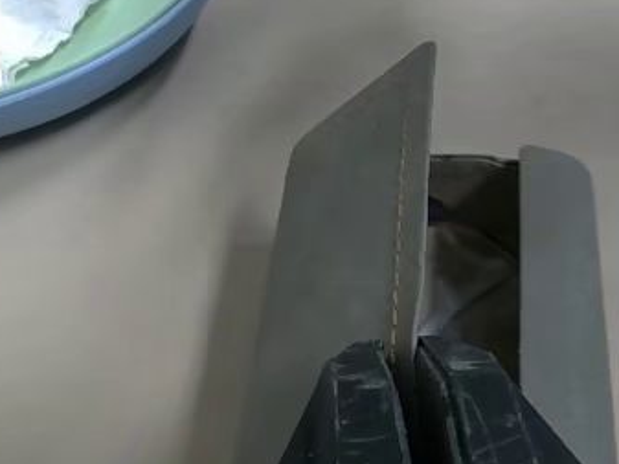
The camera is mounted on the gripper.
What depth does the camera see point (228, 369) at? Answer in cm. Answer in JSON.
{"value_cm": 17}
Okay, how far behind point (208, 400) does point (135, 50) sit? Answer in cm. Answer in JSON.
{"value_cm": 5}
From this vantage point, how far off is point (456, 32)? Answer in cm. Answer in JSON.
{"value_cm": 25}
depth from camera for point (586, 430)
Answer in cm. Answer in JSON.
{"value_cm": 13}
